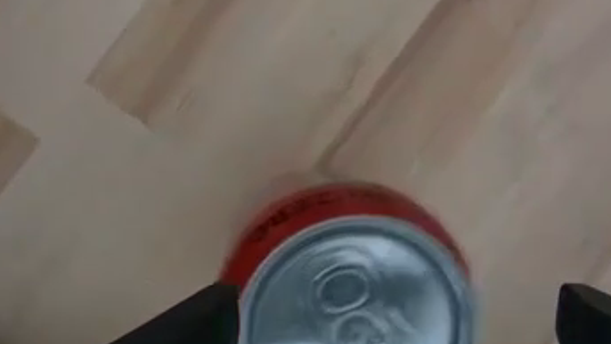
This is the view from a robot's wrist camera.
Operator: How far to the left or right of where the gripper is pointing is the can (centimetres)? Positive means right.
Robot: -1.3
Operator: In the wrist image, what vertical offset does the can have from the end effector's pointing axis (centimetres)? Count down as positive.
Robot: -0.2
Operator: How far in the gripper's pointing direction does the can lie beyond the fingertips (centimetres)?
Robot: 1.6
